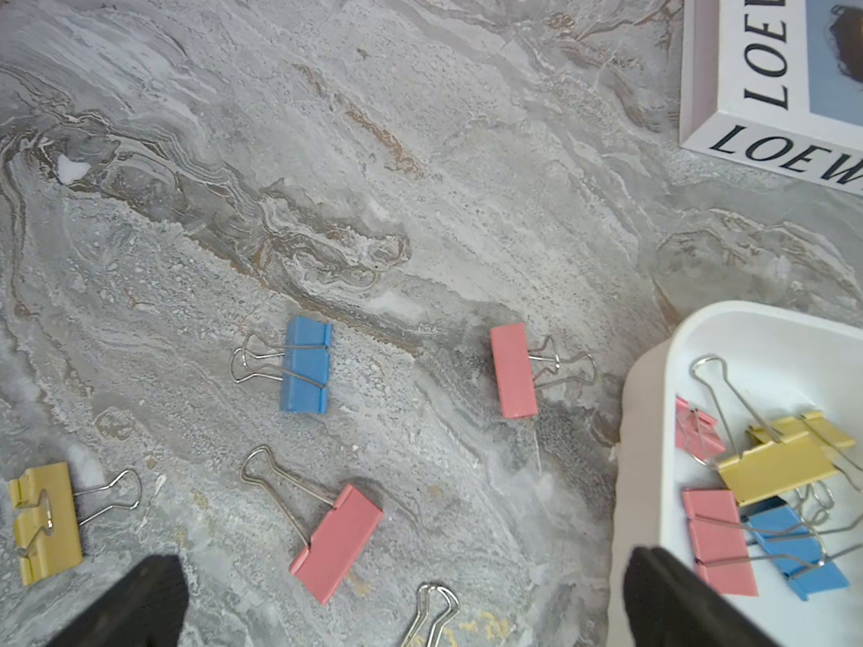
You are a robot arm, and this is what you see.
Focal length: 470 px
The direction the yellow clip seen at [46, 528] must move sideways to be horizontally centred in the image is right.
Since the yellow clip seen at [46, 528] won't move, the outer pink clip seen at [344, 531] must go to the left in the image to meet it.
